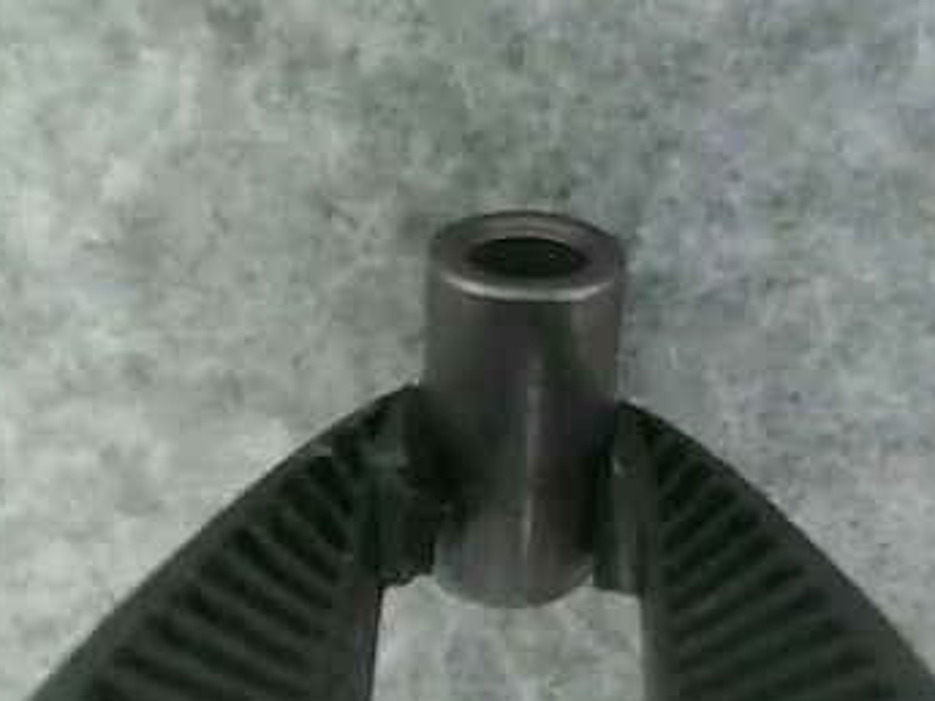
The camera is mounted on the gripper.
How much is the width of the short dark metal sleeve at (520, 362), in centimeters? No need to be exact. Approximately 2 cm.
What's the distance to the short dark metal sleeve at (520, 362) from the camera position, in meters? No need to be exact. Approximately 0.11 m.
